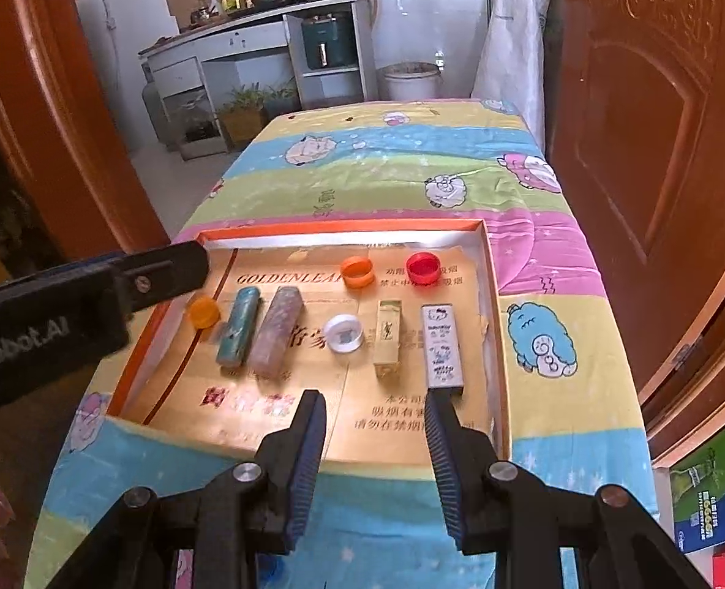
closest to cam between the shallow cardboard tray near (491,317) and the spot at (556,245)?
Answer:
It's the shallow cardboard tray near (491,317).
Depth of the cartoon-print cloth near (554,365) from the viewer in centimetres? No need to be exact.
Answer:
26 centimeters.
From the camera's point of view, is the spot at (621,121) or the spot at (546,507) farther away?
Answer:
Farther: the spot at (621,121)
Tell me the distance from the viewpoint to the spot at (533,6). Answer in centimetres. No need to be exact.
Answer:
I'd estimate 100 centimeters.
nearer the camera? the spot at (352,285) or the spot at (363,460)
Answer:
The spot at (363,460), by the look of it.
